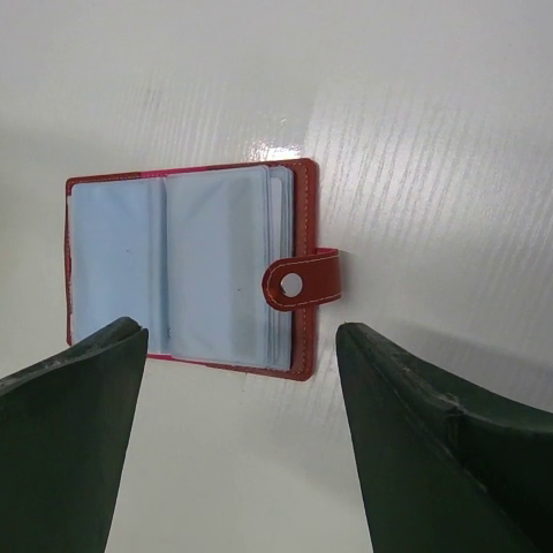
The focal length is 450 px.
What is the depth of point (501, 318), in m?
0.177
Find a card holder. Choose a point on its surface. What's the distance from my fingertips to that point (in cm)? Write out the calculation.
Where the fingertips would meet: pixel (239, 329), depth ≈ 14.9 cm
Card holder: pixel (179, 250), depth ≈ 23.7 cm
Ahead = object depth − fingertip depth = 23.7 − 14.9 = 8.8 cm
Right of the fingertips ≈ -3.3 cm
Down from the fingertips ≈ -3.0 cm
Distance = √(ahead² + right² + down²) = √(8.8² + (-3.3)² + (-3.0)²) = 9.9 cm
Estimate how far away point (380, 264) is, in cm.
19.8
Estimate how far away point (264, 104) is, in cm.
21.8
